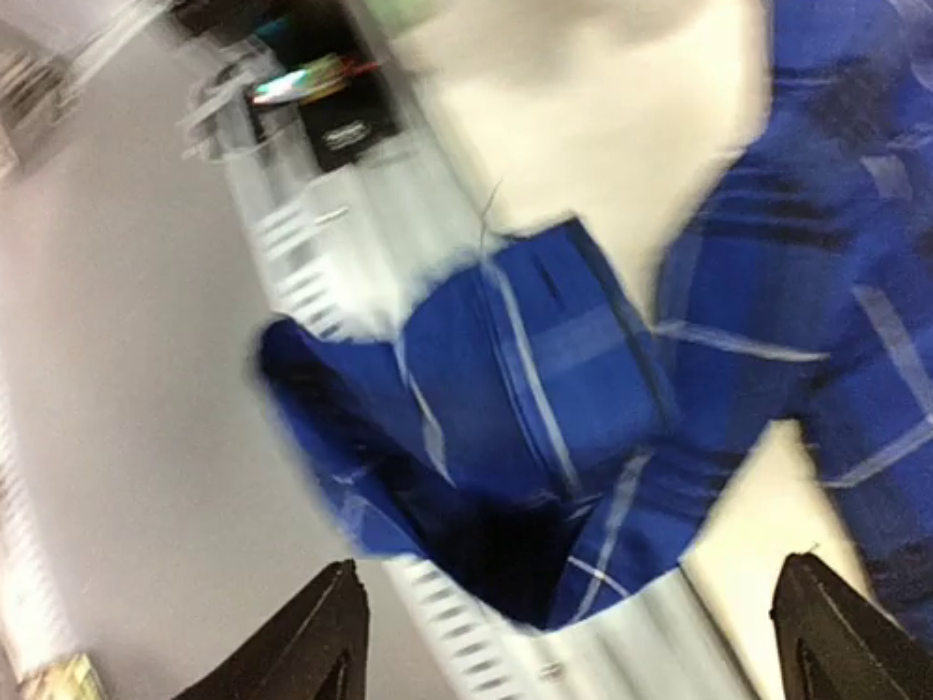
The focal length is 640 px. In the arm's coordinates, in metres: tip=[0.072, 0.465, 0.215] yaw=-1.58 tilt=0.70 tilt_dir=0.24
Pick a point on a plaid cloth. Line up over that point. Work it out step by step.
Plaid cloth: pixel (917, 276)
Spot straight below the gripper: (654, 487)
Error right in the image ≈ 0.129 m
Error up in the image ≈ 0.088 m
Image right, in the arm's axes = (cos(yaw), sin(yaw)) = (cos(-1.58), sin(-1.58)) = (-0.009, -1.000)
Image up, in the arm's axes = (-sin(yaw), cos(yaw)) = (1.000, -0.009)
Move = error right × image right + error up × image up = 0.129 × (-0.009, -1.000) + 0.088 × (1.000, -0.009) = (0.087, -0.130) m
New position = tip + move = (0.072, 0.465) + (0.087, -0.130) = (0.159, 0.335) m
Length of the move = √(0.087² + (-0.130)²) = 0.156 m
Lined up already (within 0.02 m)? 0.156 ≥ 0.02, so no
